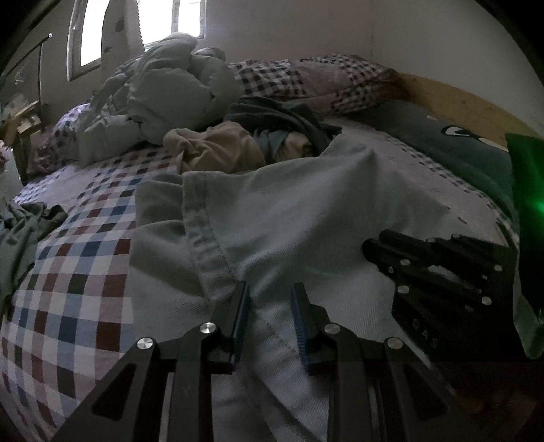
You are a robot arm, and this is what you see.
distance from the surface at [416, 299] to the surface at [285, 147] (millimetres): 277
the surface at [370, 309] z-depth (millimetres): 116
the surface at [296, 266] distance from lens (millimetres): 136
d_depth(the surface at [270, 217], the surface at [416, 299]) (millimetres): 89
